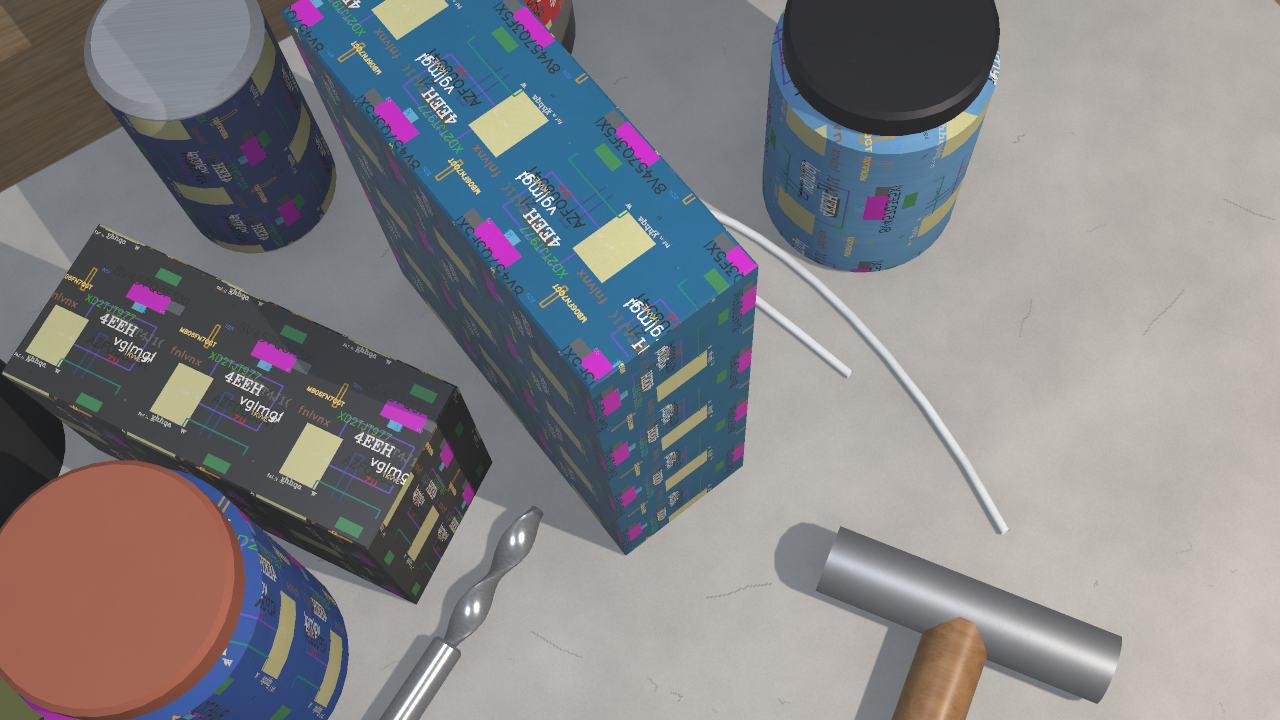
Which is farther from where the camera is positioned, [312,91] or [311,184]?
[312,91]

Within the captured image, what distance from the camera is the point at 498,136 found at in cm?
43.9

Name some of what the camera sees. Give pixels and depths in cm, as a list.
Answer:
- jar (874, 123): 52.0 cm

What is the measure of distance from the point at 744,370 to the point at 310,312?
8.83 inches

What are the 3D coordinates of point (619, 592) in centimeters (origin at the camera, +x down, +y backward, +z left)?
(9.1, -59.1, 0.8)

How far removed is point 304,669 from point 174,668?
0.087 m

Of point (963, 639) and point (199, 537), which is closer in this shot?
point (199, 537)

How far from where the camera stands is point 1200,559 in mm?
586

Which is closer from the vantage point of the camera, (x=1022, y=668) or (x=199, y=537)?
(x=199, y=537)

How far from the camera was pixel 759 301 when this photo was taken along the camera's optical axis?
2.059ft

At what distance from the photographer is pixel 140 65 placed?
1.777 feet

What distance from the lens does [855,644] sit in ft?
1.904

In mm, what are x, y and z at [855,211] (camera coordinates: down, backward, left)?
(-56, -576, -82)

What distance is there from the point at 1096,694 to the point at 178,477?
0.331 metres

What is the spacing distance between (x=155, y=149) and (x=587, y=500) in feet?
0.686

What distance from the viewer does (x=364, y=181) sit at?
550 mm

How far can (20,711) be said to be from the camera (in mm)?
555

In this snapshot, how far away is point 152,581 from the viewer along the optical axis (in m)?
0.450
